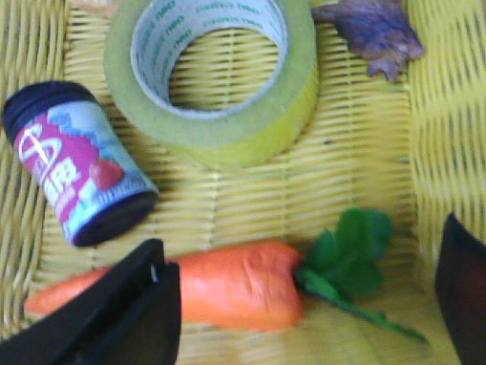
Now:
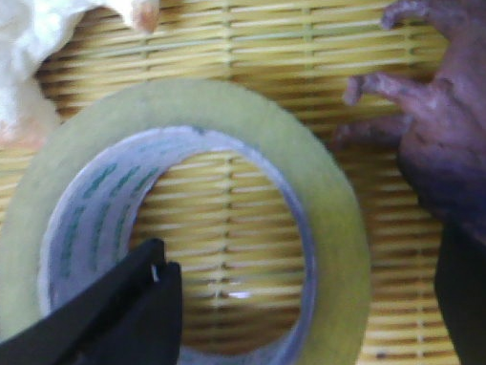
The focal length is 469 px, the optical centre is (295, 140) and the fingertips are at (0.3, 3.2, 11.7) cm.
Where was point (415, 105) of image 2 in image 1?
out of view
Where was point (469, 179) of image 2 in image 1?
[369, 13]
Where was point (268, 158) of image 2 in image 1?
out of view
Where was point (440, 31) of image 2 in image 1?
out of view
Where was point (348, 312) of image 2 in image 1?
[303, 54]
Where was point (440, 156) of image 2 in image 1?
[355, 4]
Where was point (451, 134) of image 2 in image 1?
out of view
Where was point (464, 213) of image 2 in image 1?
[369, 36]
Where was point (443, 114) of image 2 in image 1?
out of view
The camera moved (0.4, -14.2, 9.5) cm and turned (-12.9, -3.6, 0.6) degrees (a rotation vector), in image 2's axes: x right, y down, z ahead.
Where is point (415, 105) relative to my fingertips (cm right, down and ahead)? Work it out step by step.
Same point in image 1: out of view, so can't triangulate
Estimated depth ≈ 15.4 cm
Right of the camera = (x - centre x) · depth / focal length = (415 - 295) · 15.4 / 469 = 3.9 cm
Down from the camera = (y - centre y) · depth / focal length = (105 - 140) · 15.4 / 469 = -1.1 cm
From the fingertips = (right, down, depth) - fingertips = (3.9, -1.1, 15.4) - (0.3, 3.2, 11.7) = (3.6, -4.3, 3.7) cm
Between the fingers? no
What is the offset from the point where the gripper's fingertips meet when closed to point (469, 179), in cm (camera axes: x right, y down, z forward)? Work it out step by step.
Same point in image 1: (369, 13)
Lens distortion: small
Without the rotation = (369, 13) rotated by (12.9, 3.6, -0.6) degrees = (406, -114)
Disparity in y = -114 - 179 = -293 px
Pixels from centre = -114 - 140 = -254 px
Depth = (focal length · move down - pixels from centre · move ahead) / disparity = (469 · (-14.2) - (-254) · 9.5) / (-293) = (-6659.8 - (-2413)) / (-293) = -4246.8 / (-293) = 14.5 cm
Right of the camera = (x - centre x) · depth / focal length = (469 - 295) · 14.5 / 469 = 5.4 cm
Down from the camera = (y - centre y) · depth / focal length = (179 - 140) · 14.5 / 469 = 1.2 cm
From the fingertips = (right, down, depth) - fingertips = (5.4, 1.2, 14.5) - (0.3, 3.2, 11.7) = (5.1, -2.0, 2.8) cm
Between the fingers? no
